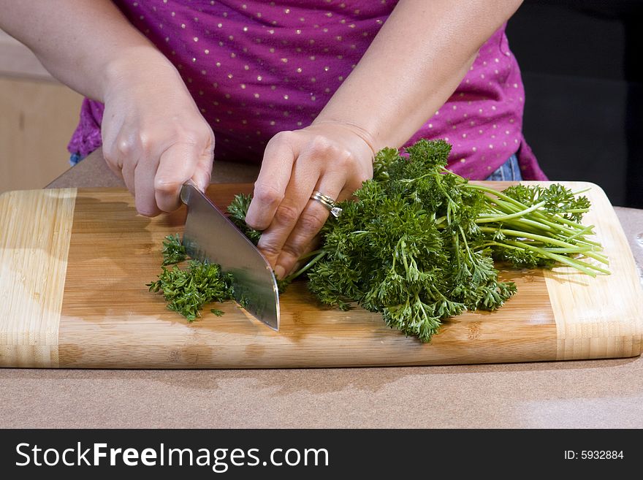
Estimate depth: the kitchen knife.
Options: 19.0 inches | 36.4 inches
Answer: 36.4 inches
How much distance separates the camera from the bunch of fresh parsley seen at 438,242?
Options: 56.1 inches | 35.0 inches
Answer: 35.0 inches
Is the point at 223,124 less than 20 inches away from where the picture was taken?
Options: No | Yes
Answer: No
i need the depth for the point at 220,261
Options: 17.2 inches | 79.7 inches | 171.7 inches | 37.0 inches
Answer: 37.0 inches
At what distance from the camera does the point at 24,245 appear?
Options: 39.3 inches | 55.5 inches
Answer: 39.3 inches
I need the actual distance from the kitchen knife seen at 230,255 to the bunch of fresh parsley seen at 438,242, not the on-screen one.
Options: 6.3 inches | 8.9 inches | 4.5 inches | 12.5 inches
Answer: 6.3 inches
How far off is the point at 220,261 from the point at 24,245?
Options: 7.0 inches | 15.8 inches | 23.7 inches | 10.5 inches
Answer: 7.0 inches
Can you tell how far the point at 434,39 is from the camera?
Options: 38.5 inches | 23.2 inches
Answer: 38.5 inches
